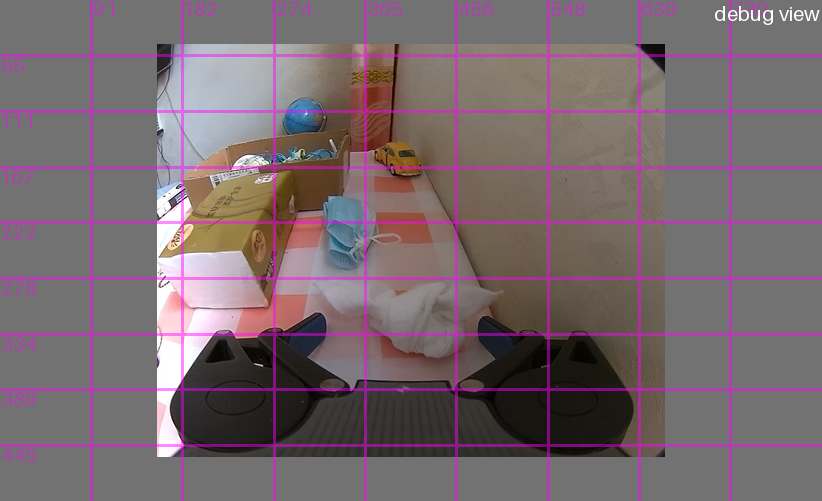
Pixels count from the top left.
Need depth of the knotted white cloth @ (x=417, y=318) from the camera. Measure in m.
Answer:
0.121 metres from the camera.
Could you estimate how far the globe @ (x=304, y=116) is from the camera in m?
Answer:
Roughly 0.830 metres.
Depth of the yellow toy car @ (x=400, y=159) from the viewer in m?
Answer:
Maybe 0.337 metres.
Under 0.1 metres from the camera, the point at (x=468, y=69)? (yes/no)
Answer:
no
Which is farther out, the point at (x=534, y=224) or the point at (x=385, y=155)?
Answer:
My answer is the point at (x=385, y=155).
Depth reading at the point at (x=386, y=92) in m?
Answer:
Estimated at 0.668 metres.
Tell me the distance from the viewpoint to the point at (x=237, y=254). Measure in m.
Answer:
Around 0.121 metres.
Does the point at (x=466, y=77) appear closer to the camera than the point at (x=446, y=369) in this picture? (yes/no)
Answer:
no
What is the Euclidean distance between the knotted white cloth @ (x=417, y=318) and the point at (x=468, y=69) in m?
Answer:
approx 0.242 metres
